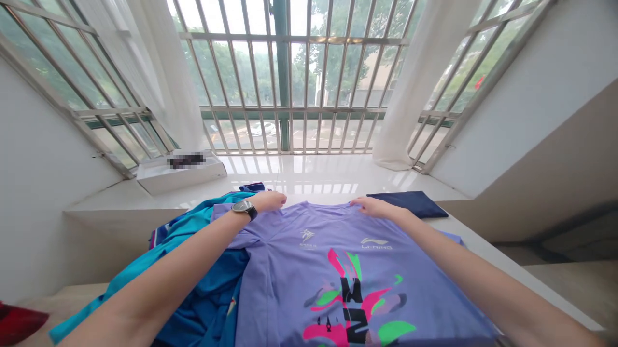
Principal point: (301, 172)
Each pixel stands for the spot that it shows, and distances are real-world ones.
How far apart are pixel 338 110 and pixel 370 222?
0.92 m

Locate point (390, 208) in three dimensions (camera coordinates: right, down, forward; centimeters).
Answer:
(22.8, 12.1, 38.2)

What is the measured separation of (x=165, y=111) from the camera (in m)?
0.88

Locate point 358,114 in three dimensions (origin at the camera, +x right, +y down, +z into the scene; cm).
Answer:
(39.4, -53.2, 102.4)

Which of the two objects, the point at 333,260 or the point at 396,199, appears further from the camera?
the point at 396,199

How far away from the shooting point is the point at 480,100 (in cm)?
63.4

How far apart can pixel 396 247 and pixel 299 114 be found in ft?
3.33

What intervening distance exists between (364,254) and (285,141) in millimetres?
1040

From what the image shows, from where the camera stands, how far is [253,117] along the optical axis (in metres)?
1.02

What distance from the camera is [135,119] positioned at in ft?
2.76

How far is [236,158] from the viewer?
4.096 ft

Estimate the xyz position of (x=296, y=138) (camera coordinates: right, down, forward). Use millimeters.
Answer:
(-32, -343, 1131)

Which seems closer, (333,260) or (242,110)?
(333,260)

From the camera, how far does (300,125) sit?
1.06 metres

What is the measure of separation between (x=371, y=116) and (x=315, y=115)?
392 millimetres

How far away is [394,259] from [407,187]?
904mm

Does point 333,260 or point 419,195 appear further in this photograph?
point 419,195

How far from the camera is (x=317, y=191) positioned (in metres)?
1.55

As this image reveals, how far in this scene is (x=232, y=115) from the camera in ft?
3.25

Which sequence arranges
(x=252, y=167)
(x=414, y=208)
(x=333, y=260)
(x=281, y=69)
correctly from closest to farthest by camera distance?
(x=333, y=260), (x=414, y=208), (x=281, y=69), (x=252, y=167)

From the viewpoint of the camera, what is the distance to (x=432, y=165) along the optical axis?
87.3cm

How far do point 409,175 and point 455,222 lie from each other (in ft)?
2.20

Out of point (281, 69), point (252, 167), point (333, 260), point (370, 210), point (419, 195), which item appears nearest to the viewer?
point (333, 260)
